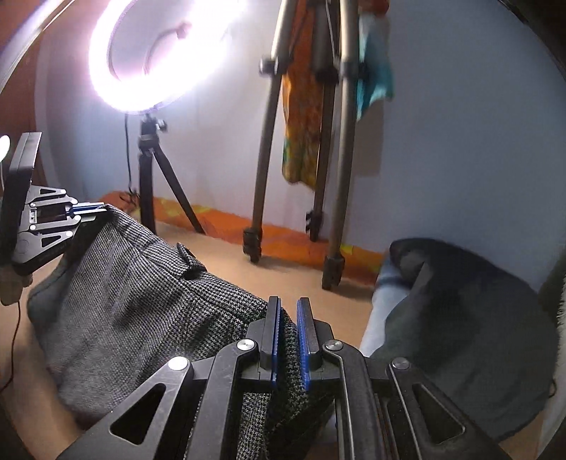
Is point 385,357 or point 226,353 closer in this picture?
point 226,353

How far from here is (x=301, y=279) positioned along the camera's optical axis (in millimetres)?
282

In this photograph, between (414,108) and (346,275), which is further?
(346,275)

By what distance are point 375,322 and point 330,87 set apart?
0.877 feet

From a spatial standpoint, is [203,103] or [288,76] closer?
[288,76]

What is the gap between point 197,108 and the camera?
0.990 ft

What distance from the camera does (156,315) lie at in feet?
0.422

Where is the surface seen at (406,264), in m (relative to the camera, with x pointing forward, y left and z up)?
(0.209, -0.130, -0.020)

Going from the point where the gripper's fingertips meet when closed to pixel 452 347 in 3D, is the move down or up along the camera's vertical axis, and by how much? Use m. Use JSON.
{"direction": "down", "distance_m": 0.056}

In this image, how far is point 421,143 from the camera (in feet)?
0.720

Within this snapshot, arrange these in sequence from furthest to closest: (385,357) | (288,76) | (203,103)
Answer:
(203,103) → (288,76) → (385,357)

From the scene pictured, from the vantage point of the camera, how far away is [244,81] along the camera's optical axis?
250 mm

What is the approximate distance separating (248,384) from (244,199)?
0.341m

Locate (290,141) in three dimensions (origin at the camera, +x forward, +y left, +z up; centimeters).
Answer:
(23.8, -0.7, 12.3)

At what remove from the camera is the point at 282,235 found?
35.8cm

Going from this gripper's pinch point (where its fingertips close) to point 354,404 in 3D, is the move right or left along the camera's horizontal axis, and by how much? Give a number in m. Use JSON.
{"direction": "right", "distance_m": 0.019}

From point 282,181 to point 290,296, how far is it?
0.175 metres

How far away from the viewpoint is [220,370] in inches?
2.44

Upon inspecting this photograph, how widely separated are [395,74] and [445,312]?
274 mm

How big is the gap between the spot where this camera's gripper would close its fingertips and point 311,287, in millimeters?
149

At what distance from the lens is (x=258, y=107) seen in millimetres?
270

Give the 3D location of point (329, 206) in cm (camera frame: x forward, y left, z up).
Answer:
(32.1, -6.8, 5.8)

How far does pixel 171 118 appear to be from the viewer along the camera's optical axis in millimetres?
328

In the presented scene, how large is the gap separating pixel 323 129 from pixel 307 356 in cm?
25.3

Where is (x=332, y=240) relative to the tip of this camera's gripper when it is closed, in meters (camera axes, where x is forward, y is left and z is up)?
(0.104, -0.051, 0.042)

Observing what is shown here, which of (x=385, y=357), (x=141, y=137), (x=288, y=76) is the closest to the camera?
(x=385, y=357)

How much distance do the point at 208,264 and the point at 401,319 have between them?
249mm
